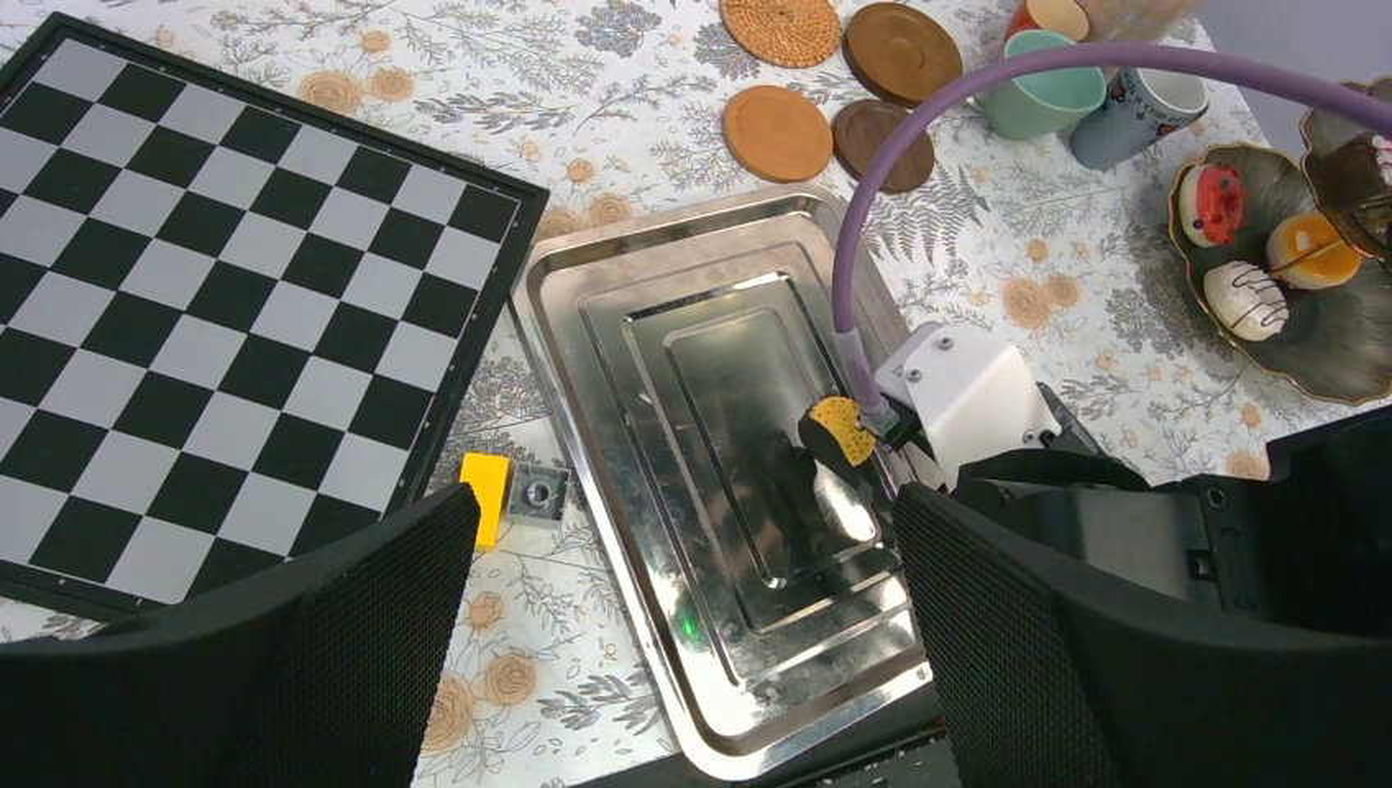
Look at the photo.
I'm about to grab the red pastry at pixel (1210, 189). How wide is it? Looks like 2.1 inches.
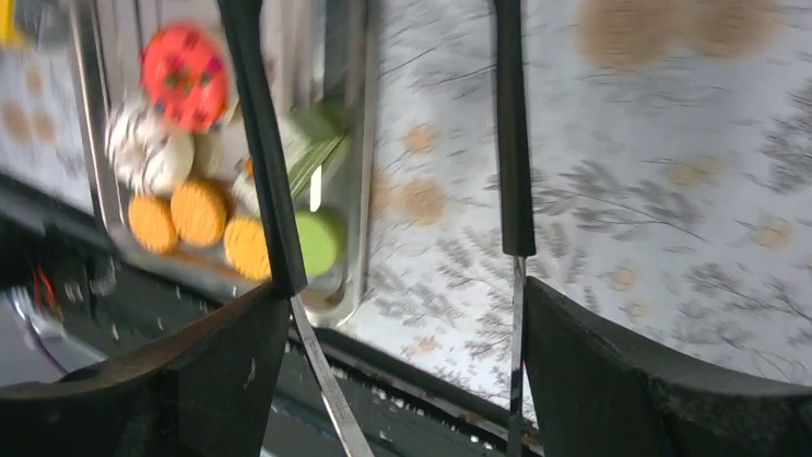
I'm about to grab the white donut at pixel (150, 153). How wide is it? Looks like 2.5 inches.
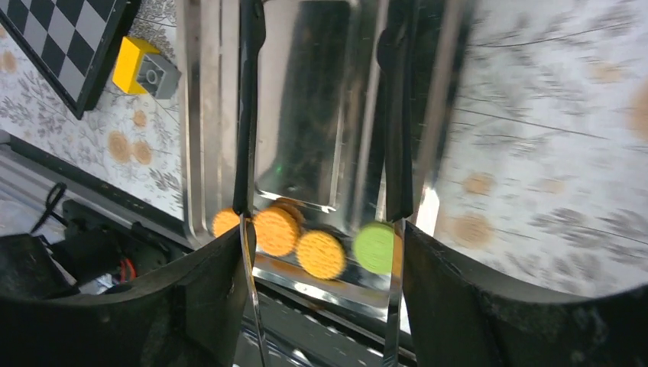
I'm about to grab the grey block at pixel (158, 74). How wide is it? Looks like 1.5 inches.
